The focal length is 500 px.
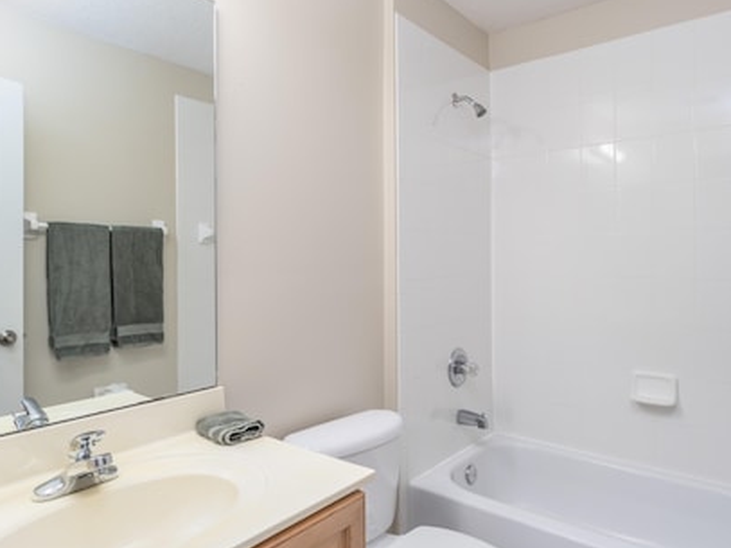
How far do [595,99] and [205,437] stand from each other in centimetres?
202

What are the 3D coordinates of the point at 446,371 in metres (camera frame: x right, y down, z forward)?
(0.35, 0.42, 2.16)

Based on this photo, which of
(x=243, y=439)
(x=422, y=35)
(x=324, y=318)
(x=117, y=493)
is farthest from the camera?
(x=422, y=35)

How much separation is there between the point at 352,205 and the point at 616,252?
3.87 ft

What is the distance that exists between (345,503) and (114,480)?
47 cm

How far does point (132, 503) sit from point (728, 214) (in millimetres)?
2130

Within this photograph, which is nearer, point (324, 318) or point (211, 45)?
point (211, 45)

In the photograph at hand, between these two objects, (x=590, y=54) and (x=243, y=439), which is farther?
(x=590, y=54)

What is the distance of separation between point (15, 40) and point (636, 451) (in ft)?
8.04

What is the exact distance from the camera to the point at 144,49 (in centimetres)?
125

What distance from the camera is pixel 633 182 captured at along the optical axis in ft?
6.72

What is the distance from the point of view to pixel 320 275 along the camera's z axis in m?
1.67

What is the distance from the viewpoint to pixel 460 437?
2.25m

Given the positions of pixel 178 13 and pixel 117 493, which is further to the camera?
pixel 178 13

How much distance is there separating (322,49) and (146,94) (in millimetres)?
648

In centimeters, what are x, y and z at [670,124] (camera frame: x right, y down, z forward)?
(124, -61, 196)

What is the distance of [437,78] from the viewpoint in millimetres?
2092

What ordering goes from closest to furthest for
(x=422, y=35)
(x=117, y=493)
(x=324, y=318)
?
(x=117, y=493), (x=324, y=318), (x=422, y=35)

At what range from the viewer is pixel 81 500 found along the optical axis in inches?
39.2

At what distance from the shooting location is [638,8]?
6.66 ft

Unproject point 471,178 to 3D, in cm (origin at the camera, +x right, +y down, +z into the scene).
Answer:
(50, -45, 231)

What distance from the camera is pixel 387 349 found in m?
1.93

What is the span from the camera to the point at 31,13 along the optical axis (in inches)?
42.4
